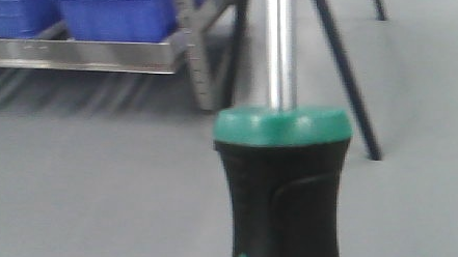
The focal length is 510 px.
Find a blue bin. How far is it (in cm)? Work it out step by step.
Pixel: (98, 13)
Edges: (56, 2), (171, 2)
Span in the image = 171 - 56 = 115 px
Actual span ≈ 35.8 cm
Depth = focal length * actual span / span in the image = 510 * 35.8 / 115 = 158.8 cm
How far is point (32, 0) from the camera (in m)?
1.746
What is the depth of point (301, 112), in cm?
10.5
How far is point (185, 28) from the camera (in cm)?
172.6
